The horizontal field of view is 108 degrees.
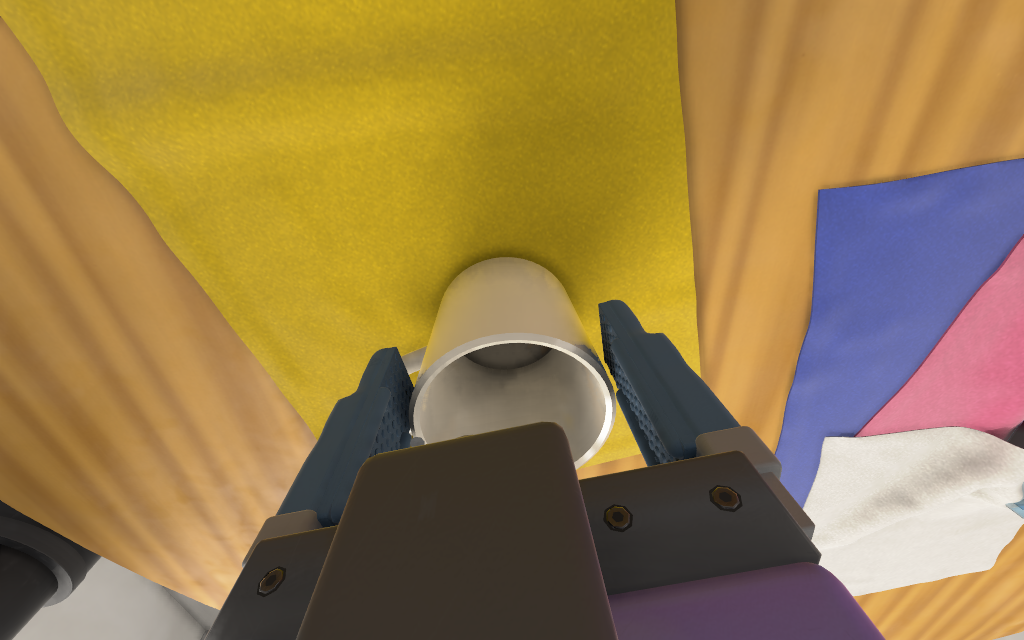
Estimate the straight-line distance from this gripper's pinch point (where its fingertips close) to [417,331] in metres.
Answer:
0.08

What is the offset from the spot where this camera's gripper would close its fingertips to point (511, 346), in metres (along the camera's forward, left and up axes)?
(0.064, -0.003, -0.002)

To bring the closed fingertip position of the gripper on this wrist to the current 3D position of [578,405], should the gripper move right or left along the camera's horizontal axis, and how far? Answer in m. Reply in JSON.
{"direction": "right", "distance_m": 0.035}

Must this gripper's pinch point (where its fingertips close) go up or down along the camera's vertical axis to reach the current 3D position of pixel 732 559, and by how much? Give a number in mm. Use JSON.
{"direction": "down", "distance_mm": 21}

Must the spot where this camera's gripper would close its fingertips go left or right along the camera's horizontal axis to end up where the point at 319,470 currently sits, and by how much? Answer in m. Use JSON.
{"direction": "left", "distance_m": 0.047}

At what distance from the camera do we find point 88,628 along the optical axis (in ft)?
4.21

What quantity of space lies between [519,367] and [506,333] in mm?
108

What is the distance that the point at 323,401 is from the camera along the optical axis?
24.1 cm

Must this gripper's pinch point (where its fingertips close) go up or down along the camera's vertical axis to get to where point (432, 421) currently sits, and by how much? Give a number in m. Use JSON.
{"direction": "down", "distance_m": 0.030}

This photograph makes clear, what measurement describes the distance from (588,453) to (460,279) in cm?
10.2

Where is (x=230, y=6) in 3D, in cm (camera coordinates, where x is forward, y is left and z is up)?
(14.8, 11.2, 12.5)

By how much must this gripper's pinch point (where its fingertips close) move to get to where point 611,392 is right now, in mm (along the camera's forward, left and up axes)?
(-19, -41, -13)

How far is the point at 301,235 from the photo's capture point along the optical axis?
0.627 feet

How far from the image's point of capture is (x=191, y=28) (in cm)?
15.1

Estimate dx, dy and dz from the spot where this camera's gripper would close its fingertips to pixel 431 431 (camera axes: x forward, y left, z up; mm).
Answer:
(-3, 30, -33)

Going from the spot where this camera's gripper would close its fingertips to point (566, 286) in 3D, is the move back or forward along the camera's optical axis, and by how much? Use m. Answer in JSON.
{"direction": "forward", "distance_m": 0.055}

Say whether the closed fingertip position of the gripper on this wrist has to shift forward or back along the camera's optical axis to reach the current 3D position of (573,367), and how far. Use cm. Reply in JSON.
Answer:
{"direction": "forward", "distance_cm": 3.4}

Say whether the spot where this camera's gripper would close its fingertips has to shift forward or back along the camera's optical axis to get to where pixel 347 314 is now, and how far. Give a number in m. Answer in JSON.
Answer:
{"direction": "forward", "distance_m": 0.055}

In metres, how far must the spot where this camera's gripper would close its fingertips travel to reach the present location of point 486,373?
0.07

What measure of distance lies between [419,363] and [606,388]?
0.346 ft
